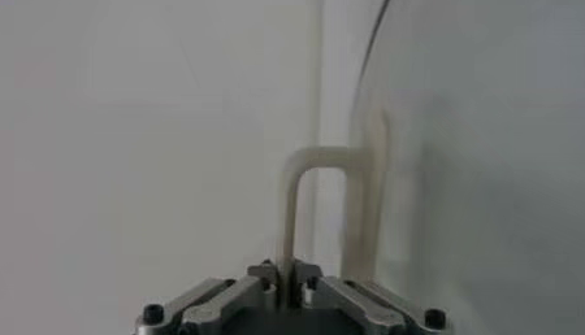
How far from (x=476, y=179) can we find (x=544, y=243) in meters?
0.040

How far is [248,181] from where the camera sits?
0.478m

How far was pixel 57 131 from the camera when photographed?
0.437 meters

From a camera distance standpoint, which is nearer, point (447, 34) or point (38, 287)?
point (447, 34)

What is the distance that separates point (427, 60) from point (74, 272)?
0.456 meters

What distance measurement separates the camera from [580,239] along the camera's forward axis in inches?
4.73

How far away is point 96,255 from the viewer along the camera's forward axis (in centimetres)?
48.1

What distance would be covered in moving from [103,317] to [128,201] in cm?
15.5

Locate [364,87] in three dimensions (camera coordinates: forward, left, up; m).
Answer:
(0.300, -0.050, 0.055)

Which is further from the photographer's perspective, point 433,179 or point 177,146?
point 177,146

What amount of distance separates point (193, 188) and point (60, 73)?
0.182 m

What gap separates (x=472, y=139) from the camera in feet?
0.560

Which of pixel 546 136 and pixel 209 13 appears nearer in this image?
pixel 546 136

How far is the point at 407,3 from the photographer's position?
0.756ft

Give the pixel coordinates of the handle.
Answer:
(306, 200)

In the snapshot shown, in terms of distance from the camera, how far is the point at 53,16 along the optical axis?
40.4 centimetres

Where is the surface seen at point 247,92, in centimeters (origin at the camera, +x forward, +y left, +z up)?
(45.1, 4.8, 7.9)

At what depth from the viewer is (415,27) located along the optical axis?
22.2 centimetres
